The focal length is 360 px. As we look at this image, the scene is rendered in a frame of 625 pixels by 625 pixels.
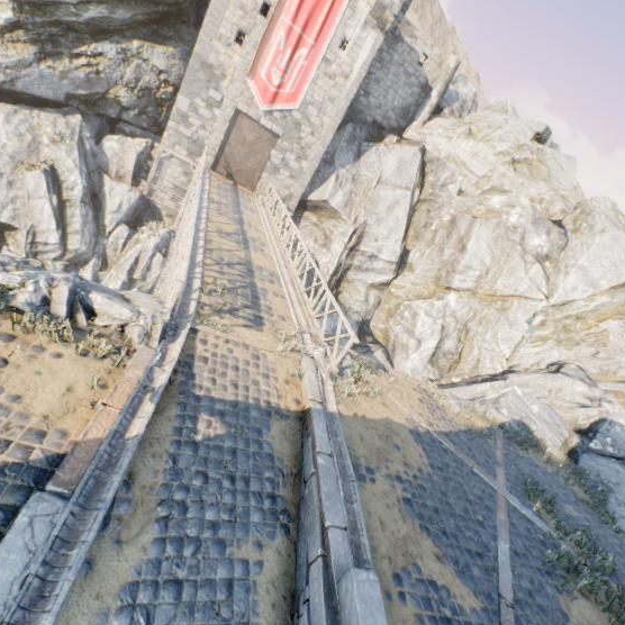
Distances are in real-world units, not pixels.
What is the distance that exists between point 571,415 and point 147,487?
708 inches

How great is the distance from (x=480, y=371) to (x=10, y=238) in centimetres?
2741

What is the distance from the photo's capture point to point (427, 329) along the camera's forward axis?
898 inches

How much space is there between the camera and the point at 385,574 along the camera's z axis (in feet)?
17.9

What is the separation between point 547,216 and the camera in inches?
977

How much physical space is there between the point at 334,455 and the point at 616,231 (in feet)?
81.5

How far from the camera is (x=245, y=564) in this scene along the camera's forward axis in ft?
17.7

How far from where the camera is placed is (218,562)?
5235 millimetres

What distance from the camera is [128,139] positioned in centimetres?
2270

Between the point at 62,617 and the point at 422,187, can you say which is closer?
the point at 62,617

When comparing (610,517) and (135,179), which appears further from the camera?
(135,179)

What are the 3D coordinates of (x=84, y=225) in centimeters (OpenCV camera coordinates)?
(-1276, -492, 2099)

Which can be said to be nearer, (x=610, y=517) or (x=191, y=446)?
(x=191, y=446)

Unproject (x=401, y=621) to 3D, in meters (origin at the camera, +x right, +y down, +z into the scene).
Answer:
(1.27, 4.34, 4.99)

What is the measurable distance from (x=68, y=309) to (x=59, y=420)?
2.41 m

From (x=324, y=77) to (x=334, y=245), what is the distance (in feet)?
33.9

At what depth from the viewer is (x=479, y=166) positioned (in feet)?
84.3

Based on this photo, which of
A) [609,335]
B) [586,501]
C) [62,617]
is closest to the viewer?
[62,617]

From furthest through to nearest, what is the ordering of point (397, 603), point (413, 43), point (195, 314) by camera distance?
point (413, 43)
point (195, 314)
point (397, 603)

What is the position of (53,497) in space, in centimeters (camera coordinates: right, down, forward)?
(-287, 206, 415)

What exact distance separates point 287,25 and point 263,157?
708 cm

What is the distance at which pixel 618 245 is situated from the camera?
21.1 meters

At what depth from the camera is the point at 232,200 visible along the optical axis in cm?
1958
